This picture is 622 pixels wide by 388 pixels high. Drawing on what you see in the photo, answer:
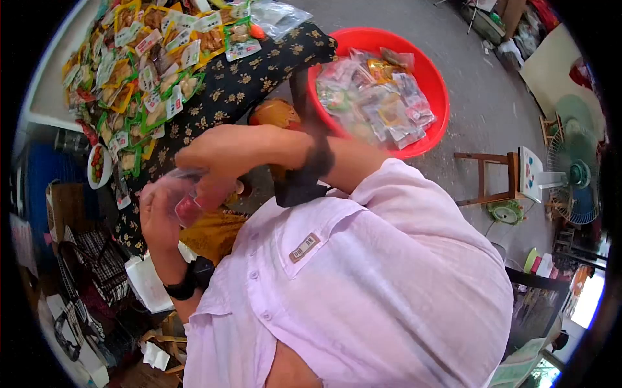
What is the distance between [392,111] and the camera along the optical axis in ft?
2.421

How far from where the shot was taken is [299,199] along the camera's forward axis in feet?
0.843

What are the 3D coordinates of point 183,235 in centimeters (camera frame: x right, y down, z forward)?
(-32.4, 10.4, 41.3)

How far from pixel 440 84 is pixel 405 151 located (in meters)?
0.403

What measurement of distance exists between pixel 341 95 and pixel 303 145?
2.116 feet

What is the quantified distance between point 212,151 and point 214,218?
0.317 metres

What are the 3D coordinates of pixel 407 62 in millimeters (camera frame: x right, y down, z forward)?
(463, -643, 719)

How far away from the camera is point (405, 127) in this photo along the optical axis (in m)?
0.733

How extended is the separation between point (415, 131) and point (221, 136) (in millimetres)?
789

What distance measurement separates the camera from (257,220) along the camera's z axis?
1.152ft

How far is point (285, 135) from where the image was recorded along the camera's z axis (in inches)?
8.08

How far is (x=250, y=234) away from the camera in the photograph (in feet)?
1.054

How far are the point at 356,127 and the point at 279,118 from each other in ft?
1.422

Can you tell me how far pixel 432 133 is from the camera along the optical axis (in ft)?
2.403

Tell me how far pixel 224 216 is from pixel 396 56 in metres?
1.011

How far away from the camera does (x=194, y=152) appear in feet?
0.621

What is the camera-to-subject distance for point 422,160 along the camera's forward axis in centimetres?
87.1

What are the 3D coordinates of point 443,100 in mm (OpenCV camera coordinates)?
(599, -432, 684)
